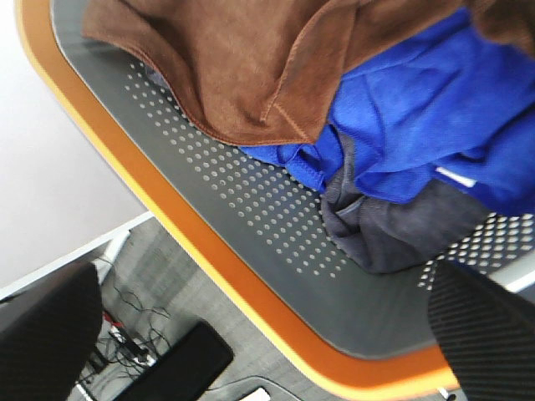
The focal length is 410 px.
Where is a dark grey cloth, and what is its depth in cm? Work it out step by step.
Pixel: (393, 235)
Opposite edges: (326, 190), (447, 246)
Size in pixels = √((447 - 326)² + (246 - 190)²) = 133 px
Actual size ≈ 10.5 cm
Depth = focal length · actual size / size in pixels = 410 · 10.5 / 133 = 32.4 cm
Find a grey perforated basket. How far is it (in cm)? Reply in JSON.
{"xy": [252, 210], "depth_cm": 32.9}
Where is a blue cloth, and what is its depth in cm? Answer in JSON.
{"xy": [418, 117], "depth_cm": 28.4}
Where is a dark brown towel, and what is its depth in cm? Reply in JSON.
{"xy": [252, 68], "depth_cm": 31.5}
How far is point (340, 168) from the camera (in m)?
0.355
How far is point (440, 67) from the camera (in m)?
0.269
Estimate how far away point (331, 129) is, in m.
0.343
